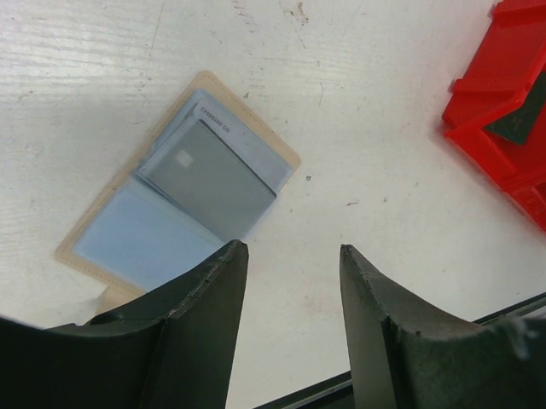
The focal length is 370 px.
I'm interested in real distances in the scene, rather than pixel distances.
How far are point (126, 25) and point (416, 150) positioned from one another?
0.898 ft

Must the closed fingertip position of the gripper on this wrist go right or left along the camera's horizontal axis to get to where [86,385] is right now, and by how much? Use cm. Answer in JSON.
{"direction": "left", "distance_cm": 3.2}

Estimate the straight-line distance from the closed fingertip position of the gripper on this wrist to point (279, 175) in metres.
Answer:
0.153

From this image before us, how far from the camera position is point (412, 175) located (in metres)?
0.369

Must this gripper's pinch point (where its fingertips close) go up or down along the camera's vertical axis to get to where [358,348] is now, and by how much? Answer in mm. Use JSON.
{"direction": "down", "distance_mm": 19}

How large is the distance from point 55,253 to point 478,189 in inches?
16.76

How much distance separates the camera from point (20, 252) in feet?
0.792

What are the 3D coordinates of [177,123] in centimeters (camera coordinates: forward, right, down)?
(26.0, -6.5, -5.5)

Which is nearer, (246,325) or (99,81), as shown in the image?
(99,81)

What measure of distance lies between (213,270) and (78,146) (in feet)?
0.574

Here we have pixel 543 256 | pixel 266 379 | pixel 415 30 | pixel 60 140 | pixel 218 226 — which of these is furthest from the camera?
pixel 543 256

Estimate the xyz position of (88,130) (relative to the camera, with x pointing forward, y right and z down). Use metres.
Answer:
(0.240, -0.115, -0.046)

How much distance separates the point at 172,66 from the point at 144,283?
0.507 ft

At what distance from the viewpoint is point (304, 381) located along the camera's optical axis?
0.375 meters

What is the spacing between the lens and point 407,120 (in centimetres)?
34.8

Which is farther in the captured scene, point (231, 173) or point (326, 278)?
point (326, 278)

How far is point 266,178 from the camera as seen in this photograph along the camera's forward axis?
29.1 cm

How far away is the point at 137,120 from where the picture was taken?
0.251 m

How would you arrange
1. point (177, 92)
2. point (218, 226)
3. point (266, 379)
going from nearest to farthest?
1. point (177, 92)
2. point (218, 226)
3. point (266, 379)

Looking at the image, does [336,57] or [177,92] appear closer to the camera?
[177,92]

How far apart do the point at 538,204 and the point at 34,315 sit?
50.2 centimetres

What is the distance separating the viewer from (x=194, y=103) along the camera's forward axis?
0.259 m

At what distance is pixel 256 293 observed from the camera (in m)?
0.324

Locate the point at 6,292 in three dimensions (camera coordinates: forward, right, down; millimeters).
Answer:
(244, -167, 56)

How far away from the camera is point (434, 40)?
33.9 centimetres

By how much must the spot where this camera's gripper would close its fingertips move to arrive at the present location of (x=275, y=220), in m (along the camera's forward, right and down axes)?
(0.165, -0.005, -0.005)

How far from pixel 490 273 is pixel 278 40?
1.371 ft
